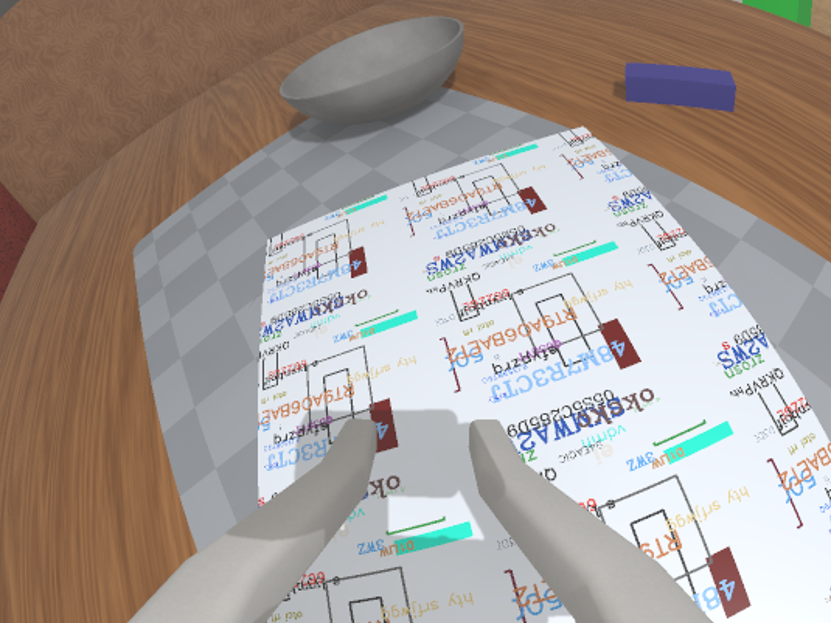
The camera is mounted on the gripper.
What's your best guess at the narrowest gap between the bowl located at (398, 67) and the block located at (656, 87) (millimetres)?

about 118 millimeters

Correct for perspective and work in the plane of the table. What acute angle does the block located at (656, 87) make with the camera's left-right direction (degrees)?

about 23 deg

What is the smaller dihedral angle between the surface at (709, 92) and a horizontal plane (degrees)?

about 89 deg

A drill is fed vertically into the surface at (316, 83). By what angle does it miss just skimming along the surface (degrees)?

about 32 deg

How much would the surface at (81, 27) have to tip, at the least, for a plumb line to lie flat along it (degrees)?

about 0 deg

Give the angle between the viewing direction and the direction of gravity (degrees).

about 42 deg

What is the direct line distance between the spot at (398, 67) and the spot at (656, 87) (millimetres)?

about 230 millimeters

